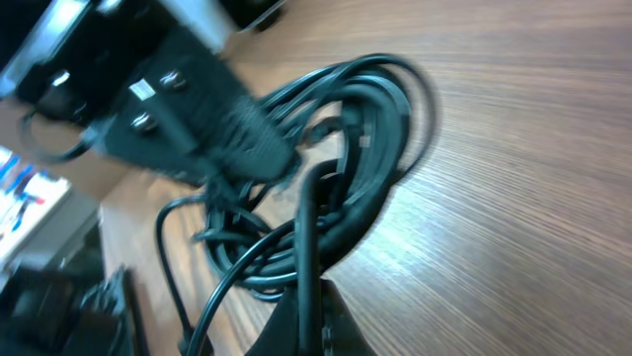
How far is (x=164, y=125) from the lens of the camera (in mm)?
126

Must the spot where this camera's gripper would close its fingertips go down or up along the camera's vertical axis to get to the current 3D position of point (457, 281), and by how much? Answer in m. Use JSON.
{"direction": "down", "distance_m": 0.044}

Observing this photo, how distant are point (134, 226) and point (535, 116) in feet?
2.18

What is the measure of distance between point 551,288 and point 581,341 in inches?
1.25

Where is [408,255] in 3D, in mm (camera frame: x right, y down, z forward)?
(82, 67, 274)

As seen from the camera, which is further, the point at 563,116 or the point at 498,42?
the point at 498,42

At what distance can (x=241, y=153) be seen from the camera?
0.398ft

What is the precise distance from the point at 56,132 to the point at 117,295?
472 millimetres

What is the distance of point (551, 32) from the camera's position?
12.58 inches

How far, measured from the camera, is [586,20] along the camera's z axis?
0.30 meters

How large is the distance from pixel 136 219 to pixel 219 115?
0.61m

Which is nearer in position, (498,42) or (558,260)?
(558,260)

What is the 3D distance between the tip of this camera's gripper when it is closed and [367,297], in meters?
0.20

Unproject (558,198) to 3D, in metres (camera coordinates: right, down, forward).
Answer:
(0.181, 0.015, 0.233)

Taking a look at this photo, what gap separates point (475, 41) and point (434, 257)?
268 millimetres

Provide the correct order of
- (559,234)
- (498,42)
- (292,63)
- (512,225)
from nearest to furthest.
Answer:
(559,234)
(512,225)
(498,42)
(292,63)

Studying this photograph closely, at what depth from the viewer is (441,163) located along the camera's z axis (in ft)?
1.00

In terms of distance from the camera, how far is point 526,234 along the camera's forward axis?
0.760ft

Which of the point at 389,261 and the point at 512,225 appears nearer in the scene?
the point at 512,225

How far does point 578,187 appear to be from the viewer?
0.23 metres

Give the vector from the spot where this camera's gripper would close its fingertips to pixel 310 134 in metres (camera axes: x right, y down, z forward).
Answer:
(-0.001, -0.052, 0.035)

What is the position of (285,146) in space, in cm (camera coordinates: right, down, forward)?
(-1.0, -1.1, 12.0)

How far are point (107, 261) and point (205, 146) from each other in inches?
24.74

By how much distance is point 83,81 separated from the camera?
126 millimetres

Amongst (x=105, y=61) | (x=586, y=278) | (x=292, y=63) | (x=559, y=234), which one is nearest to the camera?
(x=105, y=61)

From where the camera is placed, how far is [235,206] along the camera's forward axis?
0.440 feet

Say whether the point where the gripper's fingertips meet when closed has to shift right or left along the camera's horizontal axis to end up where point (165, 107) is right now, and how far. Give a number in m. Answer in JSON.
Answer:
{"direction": "left", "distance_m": 0.059}
